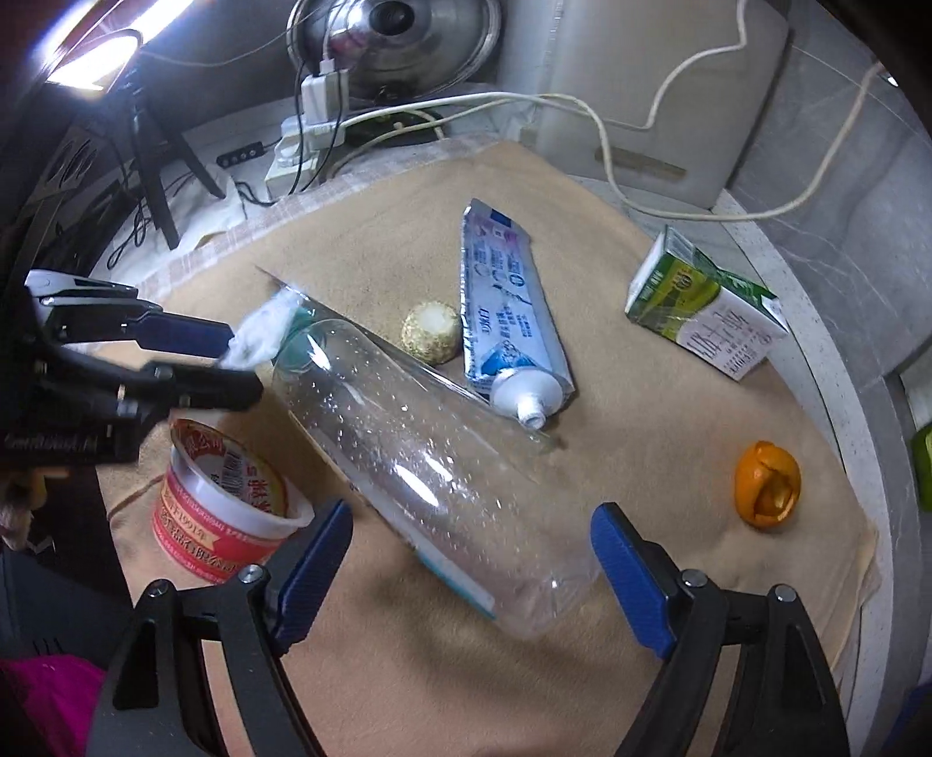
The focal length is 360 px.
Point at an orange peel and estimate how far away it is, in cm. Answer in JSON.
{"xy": [766, 486], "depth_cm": 15.6}
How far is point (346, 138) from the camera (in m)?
0.308
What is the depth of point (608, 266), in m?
0.253
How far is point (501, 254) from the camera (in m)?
0.239
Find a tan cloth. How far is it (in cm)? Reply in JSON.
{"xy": [641, 443], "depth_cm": 19.3}
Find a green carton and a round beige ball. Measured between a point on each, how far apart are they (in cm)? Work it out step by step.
Green carton: at (708, 311), depth ≈ 19.0 cm
Round beige ball: at (431, 331), depth ≈ 19.0 cm
Gap in the image plane ≈ 17.6 cm
Depth gap = 19.0 - 19.0 = 0.0 cm
Total distance = √(gap in the image plane² + depth gap²) = √(17.6² + 0.0²) = 17.6 cm
